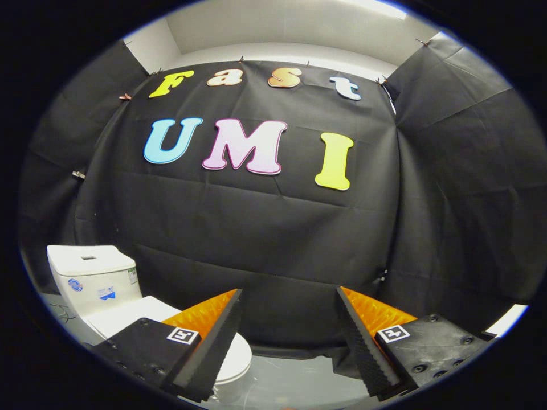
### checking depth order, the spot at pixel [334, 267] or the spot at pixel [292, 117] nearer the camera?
The spot at pixel [334, 267]

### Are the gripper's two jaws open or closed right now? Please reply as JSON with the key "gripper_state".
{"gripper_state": "open"}

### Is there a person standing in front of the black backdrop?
No, nobody is standing in front of the backdrop.

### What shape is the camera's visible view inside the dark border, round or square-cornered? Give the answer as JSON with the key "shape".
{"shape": "round"}

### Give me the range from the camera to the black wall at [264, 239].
0.74 meters

